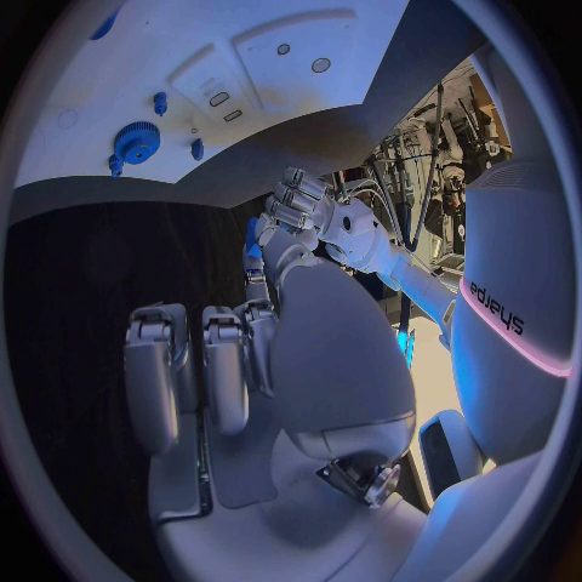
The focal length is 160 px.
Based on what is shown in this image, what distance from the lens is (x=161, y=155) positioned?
0.18 metres

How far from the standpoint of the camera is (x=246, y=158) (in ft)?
1.04

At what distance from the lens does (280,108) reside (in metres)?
0.18

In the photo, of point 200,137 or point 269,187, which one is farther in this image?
point 269,187

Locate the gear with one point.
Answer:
(136, 141)

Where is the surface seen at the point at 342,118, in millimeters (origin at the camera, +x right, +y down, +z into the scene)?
(106, -265, 237)

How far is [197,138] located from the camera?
0.610ft

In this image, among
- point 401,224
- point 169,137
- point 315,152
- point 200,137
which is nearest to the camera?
point 169,137

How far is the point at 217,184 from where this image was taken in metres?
0.40

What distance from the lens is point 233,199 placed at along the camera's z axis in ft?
1.99

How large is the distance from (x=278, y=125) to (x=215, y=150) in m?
0.12

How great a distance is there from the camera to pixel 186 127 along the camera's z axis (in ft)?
0.50

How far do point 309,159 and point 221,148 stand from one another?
28.2 cm

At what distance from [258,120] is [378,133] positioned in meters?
0.32

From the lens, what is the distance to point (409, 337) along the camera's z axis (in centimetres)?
55.2

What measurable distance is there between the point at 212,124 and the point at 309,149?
26.9 centimetres

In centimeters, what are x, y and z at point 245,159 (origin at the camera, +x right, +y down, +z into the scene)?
(-9.6, -23.9, 32.1)

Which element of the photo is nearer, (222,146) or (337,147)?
(222,146)
